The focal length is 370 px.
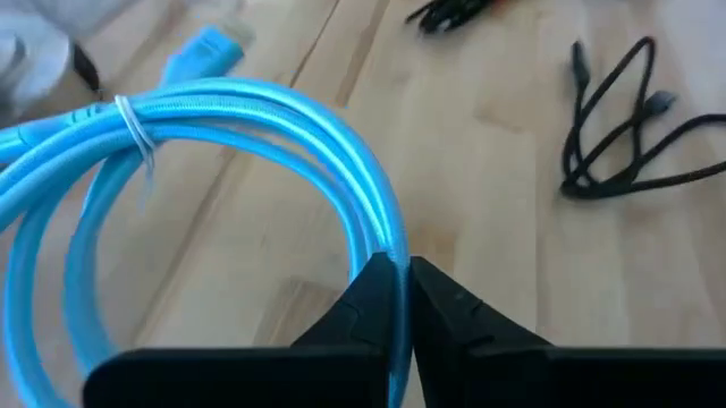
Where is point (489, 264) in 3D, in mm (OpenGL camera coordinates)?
(68, -31, -201)

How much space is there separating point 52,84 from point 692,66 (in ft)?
1.552

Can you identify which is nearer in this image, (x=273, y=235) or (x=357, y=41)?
(x=273, y=235)

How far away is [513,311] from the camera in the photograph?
0.613 ft

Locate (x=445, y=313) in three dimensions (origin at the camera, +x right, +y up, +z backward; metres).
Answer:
(0.015, -0.020, -0.071)

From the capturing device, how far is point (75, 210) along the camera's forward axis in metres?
0.204

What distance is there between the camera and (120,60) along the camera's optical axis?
0.279m

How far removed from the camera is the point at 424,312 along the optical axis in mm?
80

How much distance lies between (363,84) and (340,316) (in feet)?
0.785

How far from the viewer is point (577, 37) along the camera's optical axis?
326mm

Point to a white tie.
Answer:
(134, 122)

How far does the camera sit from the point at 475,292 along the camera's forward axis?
0.191 m

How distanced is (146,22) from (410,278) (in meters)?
0.342

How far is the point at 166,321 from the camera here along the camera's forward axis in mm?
172

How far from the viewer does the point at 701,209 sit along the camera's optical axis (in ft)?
0.754

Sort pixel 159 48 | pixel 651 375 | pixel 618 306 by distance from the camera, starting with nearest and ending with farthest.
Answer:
pixel 651 375
pixel 618 306
pixel 159 48

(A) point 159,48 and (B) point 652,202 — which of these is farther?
(A) point 159,48

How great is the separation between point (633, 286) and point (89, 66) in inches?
14.54
